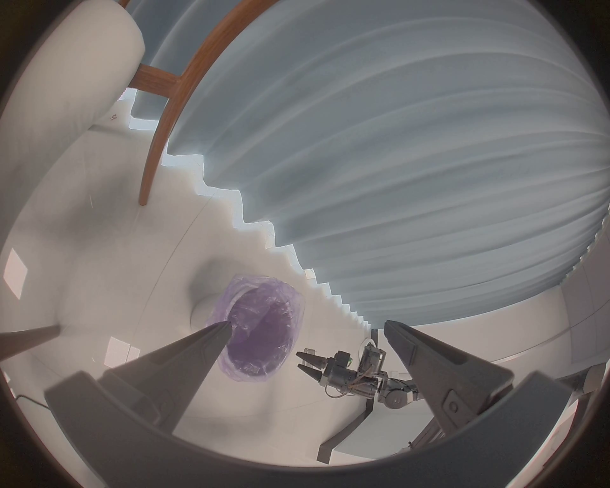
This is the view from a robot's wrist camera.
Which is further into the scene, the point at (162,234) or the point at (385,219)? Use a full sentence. As for the point at (162,234) and the point at (385,219), the farther away is the point at (385,219).
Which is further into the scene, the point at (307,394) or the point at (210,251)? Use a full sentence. As for the point at (307,394) and the point at (210,251), the farther away is the point at (307,394).
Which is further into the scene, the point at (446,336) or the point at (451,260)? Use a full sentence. As for the point at (446,336) and the point at (451,260), the farther away is the point at (446,336).
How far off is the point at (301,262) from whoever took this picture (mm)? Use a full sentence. The camera is separated from the point at (301,262) by 920 mm.
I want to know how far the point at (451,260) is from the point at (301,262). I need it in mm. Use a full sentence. Between the point at (451,260) and the point at (301,262), the distance is 801 mm.
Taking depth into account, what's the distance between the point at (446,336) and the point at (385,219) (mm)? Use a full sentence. The direct distance between the point at (446,336) and the point at (385,219) works out to 1984 mm.
